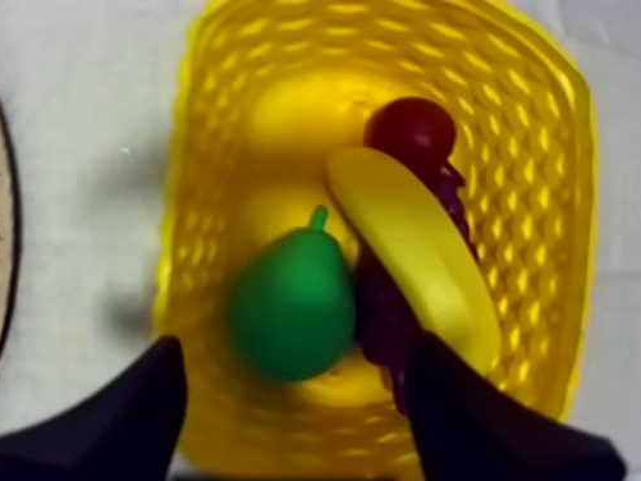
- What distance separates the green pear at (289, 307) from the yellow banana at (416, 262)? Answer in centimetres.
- 5.6 centimetres
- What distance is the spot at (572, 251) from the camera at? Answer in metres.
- 0.206 metres
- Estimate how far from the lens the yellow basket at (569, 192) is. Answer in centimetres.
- 21.1 centimetres
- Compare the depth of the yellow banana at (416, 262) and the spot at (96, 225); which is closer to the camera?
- the yellow banana at (416, 262)
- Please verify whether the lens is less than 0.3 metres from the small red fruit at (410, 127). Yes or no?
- yes
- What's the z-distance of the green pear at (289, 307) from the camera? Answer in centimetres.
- 20.9 centimetres
